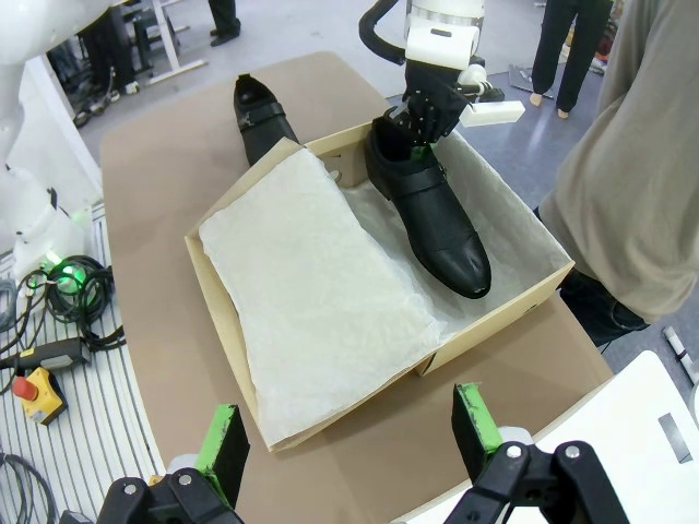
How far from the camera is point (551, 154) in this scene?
203.0 cm

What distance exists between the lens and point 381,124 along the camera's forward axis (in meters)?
0.49

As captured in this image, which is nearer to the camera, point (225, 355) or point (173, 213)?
point (225, 355)

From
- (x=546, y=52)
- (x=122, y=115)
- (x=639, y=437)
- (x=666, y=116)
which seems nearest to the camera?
(x=639, y=437)

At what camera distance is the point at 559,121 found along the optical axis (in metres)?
2.21

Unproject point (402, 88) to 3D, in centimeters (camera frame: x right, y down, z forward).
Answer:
(33.6, -116.6, 234.0)

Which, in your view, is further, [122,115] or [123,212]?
[122,115]

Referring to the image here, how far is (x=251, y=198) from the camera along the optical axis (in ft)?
1.77

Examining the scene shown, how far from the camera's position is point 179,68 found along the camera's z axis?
2.52m

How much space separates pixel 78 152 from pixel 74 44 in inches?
79.02

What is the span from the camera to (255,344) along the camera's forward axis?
49.6cm

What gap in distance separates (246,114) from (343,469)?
0.58 meters

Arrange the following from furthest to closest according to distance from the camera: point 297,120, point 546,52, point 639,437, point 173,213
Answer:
1. point 546,52
2. point 297,120
3. point 173,213
4. point 639,437

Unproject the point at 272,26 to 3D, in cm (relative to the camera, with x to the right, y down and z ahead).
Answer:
(-66.3, -208.9, 289.6)

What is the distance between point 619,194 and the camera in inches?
19.73

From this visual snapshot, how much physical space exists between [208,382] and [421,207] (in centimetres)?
34.9

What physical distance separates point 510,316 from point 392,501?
26.5 centimetres

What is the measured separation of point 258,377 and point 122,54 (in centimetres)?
294.5

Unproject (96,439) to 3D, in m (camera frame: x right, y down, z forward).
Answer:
(-0.440, 0.293, 0.544)

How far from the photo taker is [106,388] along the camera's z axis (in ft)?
1.96

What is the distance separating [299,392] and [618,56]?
66.5cm

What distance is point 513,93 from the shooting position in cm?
235.6

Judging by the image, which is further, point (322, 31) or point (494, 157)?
point (322, 31)
